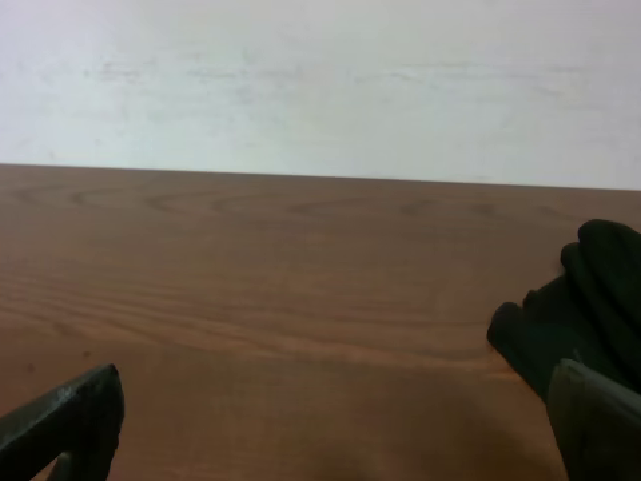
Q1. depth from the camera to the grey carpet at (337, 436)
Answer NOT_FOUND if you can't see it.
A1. NOT_FOUND

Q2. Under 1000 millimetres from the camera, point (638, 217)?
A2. yes

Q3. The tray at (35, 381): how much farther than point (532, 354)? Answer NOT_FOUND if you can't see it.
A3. NOT_FOUND

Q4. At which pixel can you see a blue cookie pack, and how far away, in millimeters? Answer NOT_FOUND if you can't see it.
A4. NOT_FOUND

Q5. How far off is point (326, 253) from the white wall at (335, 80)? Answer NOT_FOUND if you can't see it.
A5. 235 millimetres

